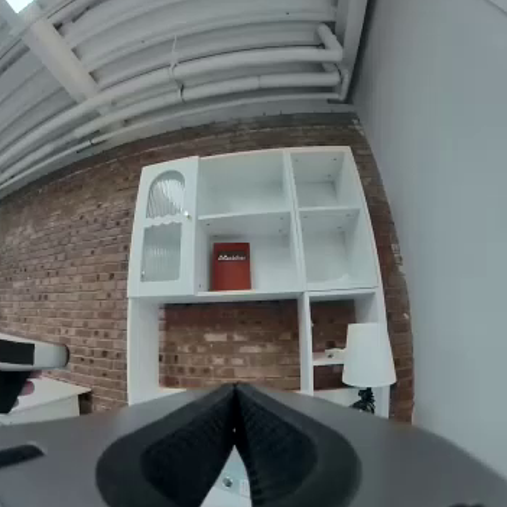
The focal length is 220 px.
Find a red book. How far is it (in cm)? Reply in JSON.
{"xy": [228, 267], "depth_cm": 100.3}
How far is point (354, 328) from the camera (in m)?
0.580
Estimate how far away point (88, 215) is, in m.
1.424
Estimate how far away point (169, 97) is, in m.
1.151
